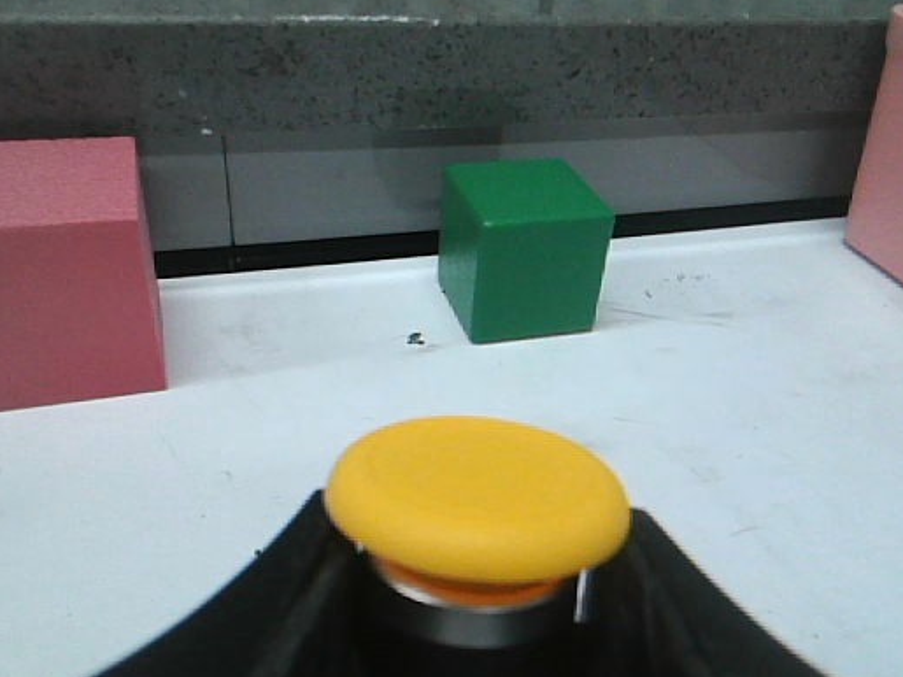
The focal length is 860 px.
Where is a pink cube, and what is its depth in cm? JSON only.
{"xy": [41, 277], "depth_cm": 24.0}
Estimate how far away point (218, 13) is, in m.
0.28
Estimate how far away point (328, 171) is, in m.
0.33
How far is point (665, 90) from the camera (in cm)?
34.7
